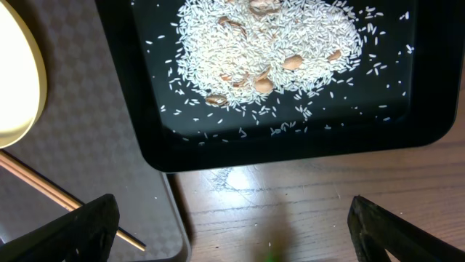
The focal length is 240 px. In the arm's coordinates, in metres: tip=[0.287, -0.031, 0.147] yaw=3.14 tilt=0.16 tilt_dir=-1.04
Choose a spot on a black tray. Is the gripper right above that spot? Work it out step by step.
Black tray: at (420, 111)
Where the gripper would land: (243, 120)
Gap right in the picture ≈ 0.163 m
Gap up in the picture ≈ 0.015 m
Picture right, in the arm's axes = (cos(yaw), sin(yaw)) = (cos(3.14), sin(3.14)) = (-1.000, 0.002)
Picture up, in the arm's axes = (-sin(yaw), cos(yaw)) = (-0.002, -1.000)
Move = gap right * picture right + gap up * picture up = 0.163 * (-1.000, 0.002) + 0.015 * (-0.002, -1.000) = (-0.163, -0.015) m
Goal = tip + move = (0.287, -0.031) + (-0.163, -0.015) = (0.124, -0.046) m
Distance to move = sqrt((-0.163)^2 + (-0.015)^2) = 0.164 m
Lined up (within 0.02 m)? 0.164 >= 0.02, so no
